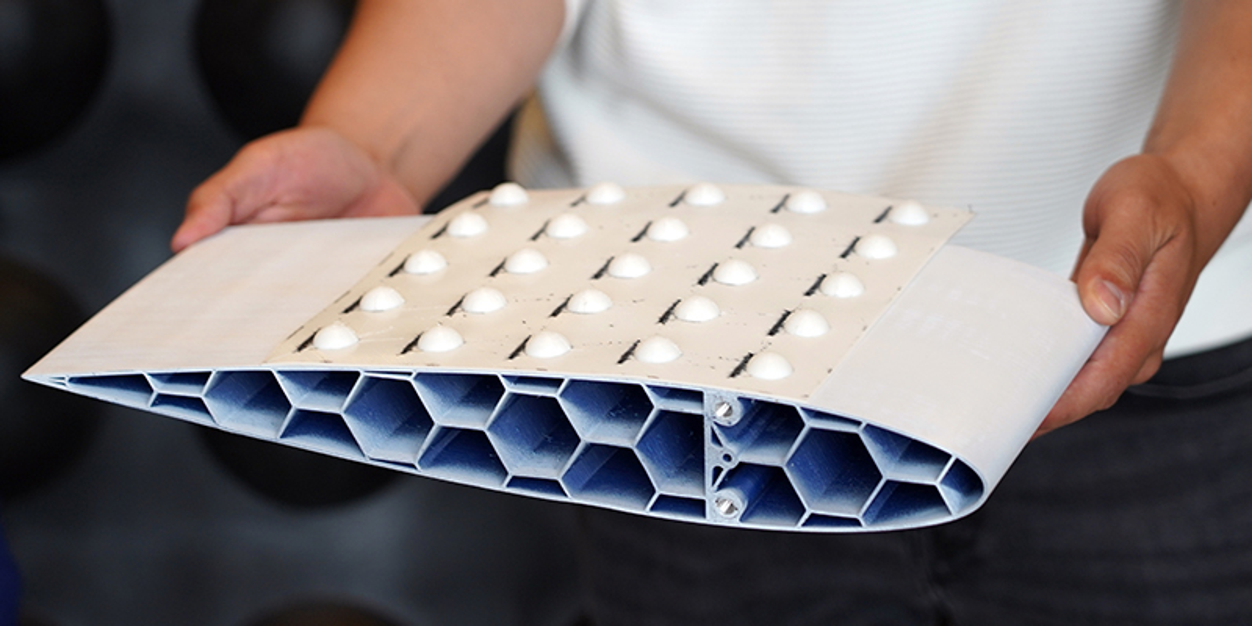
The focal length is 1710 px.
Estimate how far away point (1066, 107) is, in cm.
99.1
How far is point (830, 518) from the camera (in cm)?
75.9
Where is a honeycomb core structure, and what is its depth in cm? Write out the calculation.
Position in the image: (582, 438)
Opposite edges: (50, 382), (983, 489)
Apparent size = √((983 - 50)² + (489 - 382)²) = 939 px
Real size ≈ 43.0 cm
Depth = focal length × real size / apparent size = 1710 × 43.0 / 939 = 78.3 cm
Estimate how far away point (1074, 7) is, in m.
0.97
